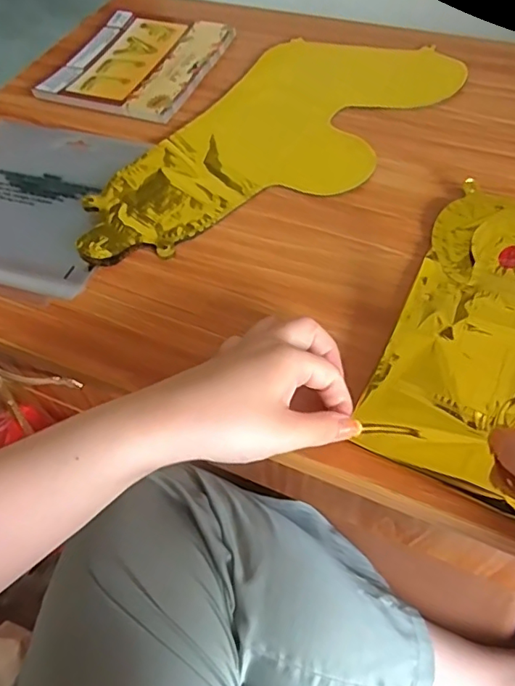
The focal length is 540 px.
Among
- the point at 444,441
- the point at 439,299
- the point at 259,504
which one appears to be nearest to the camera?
the point at 444,441

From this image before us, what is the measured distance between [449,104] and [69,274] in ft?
1.35

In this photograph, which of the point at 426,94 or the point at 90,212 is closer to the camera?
the point at 90,212

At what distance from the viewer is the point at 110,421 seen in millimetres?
292

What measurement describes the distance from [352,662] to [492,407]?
271 millimetres

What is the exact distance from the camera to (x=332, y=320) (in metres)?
0.41

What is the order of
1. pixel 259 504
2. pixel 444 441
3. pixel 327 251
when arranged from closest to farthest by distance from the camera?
pixel 444 441, pixel 327 251, pixel 259 504

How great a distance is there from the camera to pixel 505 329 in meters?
0.33

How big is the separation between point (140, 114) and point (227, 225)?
187 mm

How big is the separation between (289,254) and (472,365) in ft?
0.59

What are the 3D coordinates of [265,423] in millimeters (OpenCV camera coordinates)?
(4, 46, 302)

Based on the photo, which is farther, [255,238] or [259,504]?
[259,504]

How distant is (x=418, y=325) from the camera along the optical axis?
14.35 inches

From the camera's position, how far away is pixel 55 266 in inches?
17.67

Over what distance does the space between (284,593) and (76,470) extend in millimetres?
260

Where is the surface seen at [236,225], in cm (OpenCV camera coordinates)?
(-1.8, -10.3, 46.9)

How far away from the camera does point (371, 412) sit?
0.34 metres

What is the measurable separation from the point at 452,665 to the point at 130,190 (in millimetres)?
528

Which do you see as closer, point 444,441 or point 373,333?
point 444,441

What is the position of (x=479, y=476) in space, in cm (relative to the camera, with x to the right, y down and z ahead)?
(13.2, 7.9, 31.7)

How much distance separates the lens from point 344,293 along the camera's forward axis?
42.4 cm

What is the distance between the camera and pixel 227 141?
0.52 m

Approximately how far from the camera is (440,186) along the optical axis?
0.47 metres
